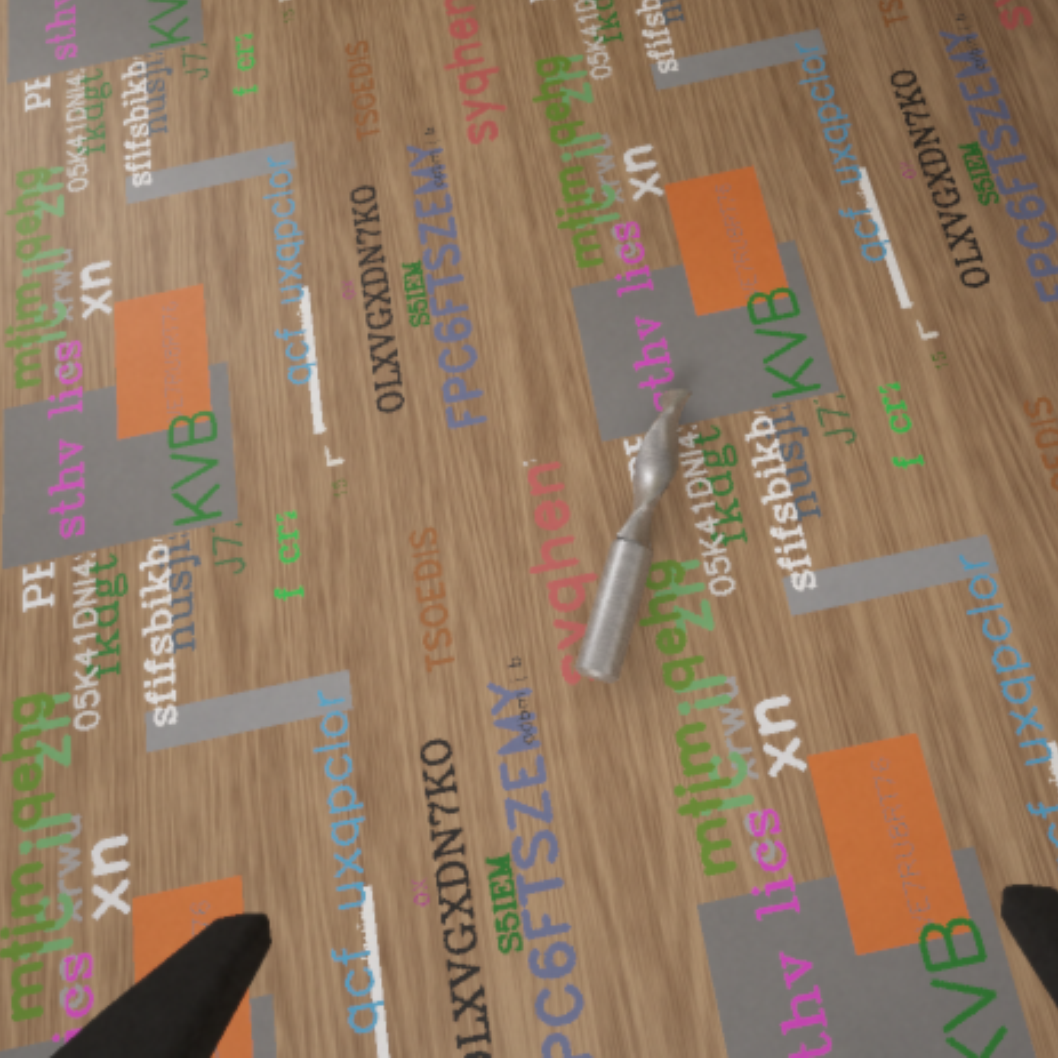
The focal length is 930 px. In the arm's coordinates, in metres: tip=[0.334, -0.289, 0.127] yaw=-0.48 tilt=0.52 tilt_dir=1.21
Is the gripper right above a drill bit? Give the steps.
Drill bit: pixel (631, 549)
Where the gripper would land: (671, 853)
Gap right in the picture ≈ -0.008 m
Gap up in the picture ≈ 0.079 m
Picture right, in the arm's axes = (cos(yaw), sin(yaw)) = (cos(-0.48), sin(-0.48)) = (0.887, -0.462)
Picture up, in the arm's axes = (-sin(yaw), cos(yaw)) = (0.462, 0.887)
Move = gap right × picture right + gap up × picture up = -0.008 × (0.887, -0.462) + 0.079 × (0.462, 0.887) = (0.029, 0.074) m
Goal = tip + move = (0.334, -0.289) + (0.029, 0.074) = (0.363, -0.215) m
Distance to move = √(0.029² + 0.074²) = 0.079 m
Lined up (within 0.02 m)? 0.079 ≥ 0.02, so no
